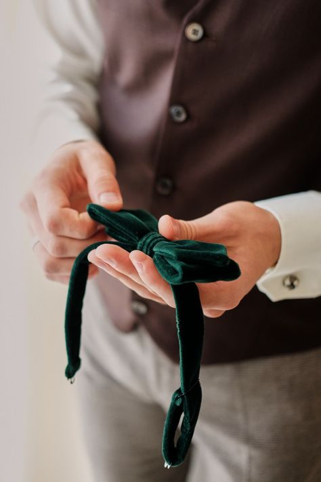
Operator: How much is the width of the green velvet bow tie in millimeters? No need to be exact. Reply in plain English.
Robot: Side to side, the width of the green velvet bow tie is about 129 mm.
